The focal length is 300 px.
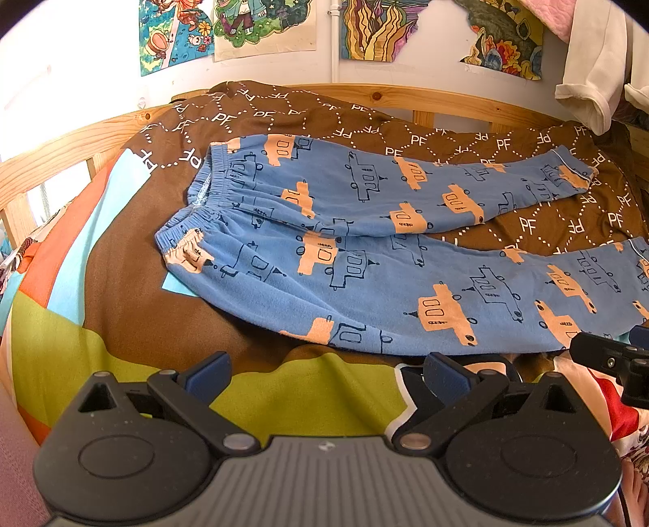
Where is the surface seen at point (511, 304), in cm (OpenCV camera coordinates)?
(17.9, 2.2, 25.7)

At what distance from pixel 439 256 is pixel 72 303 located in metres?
0.371

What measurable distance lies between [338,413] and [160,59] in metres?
0.927

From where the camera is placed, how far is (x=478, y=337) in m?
0.220

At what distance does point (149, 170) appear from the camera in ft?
0.931

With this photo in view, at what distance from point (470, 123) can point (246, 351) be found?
2.207ft

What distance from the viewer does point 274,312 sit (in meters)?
0.229

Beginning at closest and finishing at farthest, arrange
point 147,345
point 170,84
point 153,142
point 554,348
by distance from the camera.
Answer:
1. point 147,345
2. point 554,348
3. point 153,142
4. point 170,84

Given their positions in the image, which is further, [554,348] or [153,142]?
[153,142]

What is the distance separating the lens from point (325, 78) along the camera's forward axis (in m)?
0.601

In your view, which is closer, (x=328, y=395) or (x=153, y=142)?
(x=328, y=395)

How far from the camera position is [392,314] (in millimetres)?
263

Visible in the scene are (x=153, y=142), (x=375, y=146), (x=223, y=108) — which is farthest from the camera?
(x=375, y=146)

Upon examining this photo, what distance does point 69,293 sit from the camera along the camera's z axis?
16.5 cm

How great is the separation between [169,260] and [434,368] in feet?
0.731

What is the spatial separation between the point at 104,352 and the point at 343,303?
0.203m

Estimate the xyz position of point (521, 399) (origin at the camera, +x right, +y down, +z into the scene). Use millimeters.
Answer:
(62, 38, 76)

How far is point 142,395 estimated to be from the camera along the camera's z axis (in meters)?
0.077

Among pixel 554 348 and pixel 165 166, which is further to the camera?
pixel 165 166

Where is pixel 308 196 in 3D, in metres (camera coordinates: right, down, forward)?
(-0.027, -0.114, 0.393)

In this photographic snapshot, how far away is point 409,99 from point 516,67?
0.338 m

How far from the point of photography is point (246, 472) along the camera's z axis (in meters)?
0.049

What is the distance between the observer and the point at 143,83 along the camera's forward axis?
60.2cm
